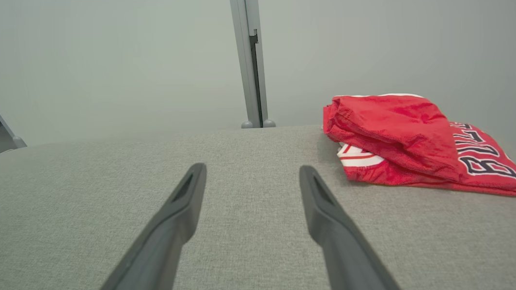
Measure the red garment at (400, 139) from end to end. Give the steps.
True size ~ 22.7 cm
Edge pixels: (325, 133), (501, 148)
Size in pixels = sqrt((501 - 325)**2 + (148 - 133)**2) = 177 px
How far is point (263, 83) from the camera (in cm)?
69.7
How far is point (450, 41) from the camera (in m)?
0.57
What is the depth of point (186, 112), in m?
0.77
